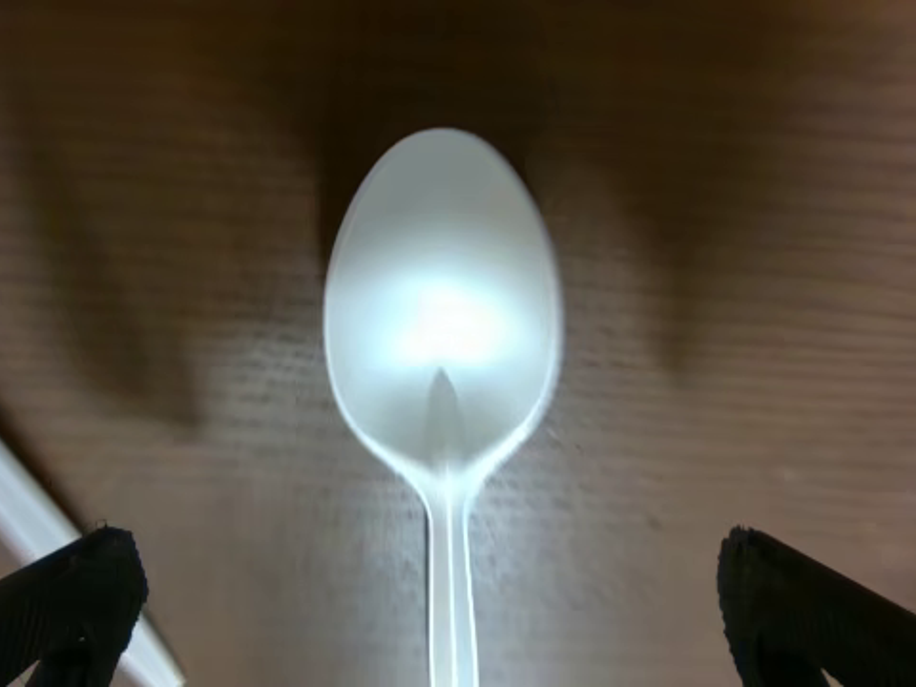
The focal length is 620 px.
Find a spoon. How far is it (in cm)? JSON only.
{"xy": [441, 287], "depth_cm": 9.2}
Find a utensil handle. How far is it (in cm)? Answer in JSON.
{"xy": [453, 636], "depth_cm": 14.3}
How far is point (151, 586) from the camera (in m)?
0.131
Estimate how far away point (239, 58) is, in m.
0.088
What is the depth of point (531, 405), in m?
0.108
